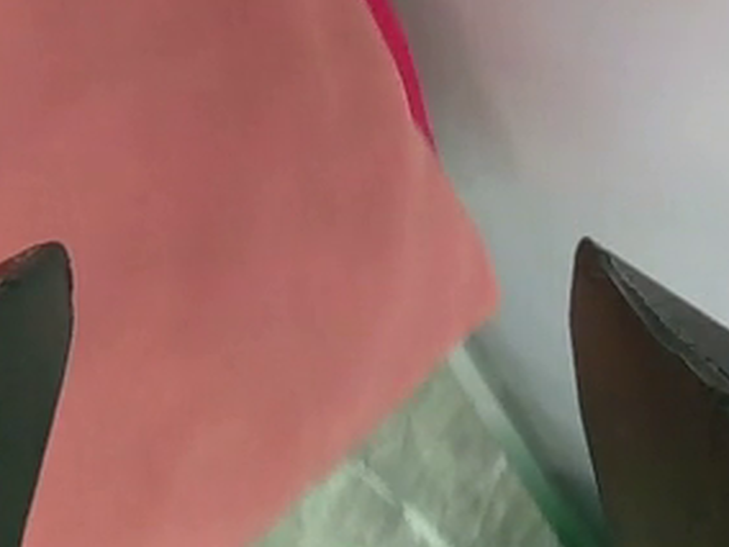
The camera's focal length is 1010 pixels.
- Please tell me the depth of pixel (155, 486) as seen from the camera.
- about 237mm
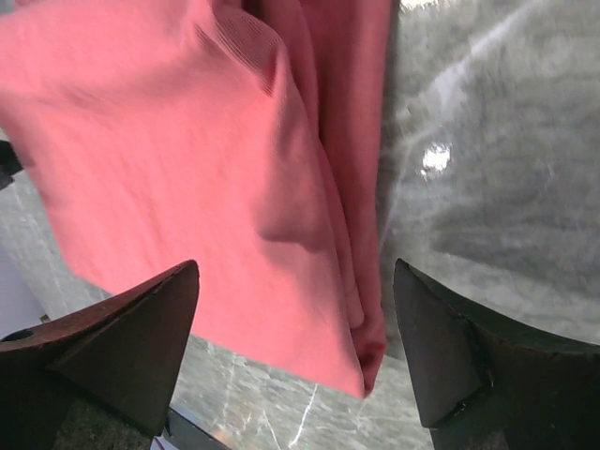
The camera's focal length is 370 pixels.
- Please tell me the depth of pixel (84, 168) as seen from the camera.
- about 231mm
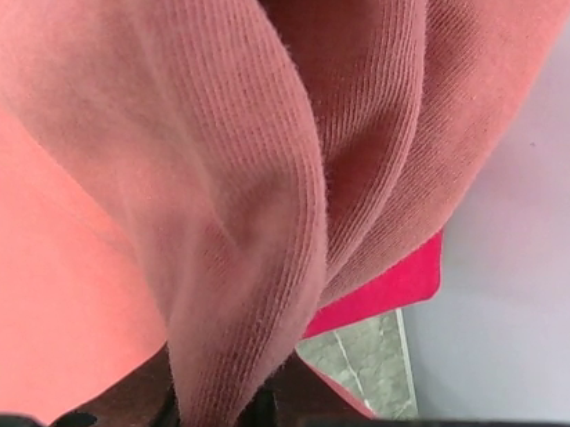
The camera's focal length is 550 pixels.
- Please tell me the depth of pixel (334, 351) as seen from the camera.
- about 389mm
